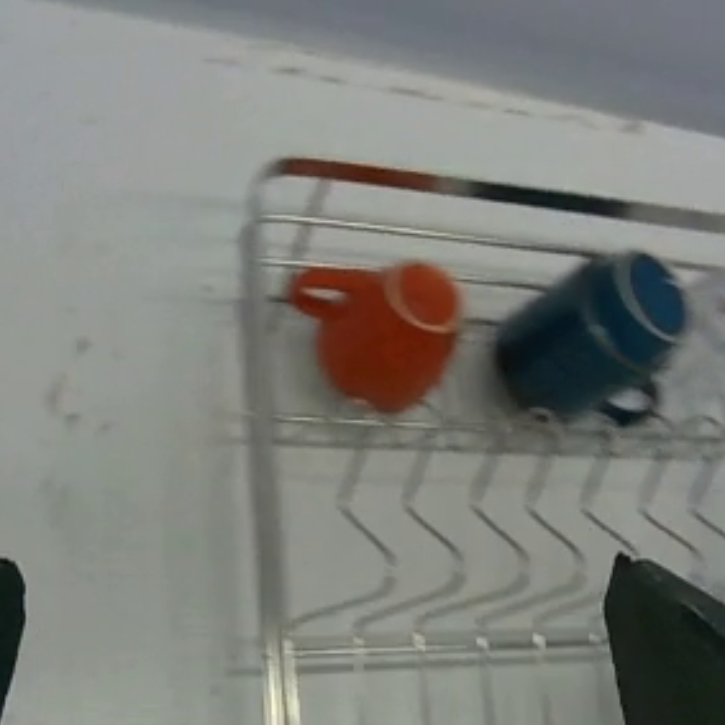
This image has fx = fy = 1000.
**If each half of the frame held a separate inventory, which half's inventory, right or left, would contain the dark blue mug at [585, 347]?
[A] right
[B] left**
A

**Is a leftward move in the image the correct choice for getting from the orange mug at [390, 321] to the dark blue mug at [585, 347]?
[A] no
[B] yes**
A

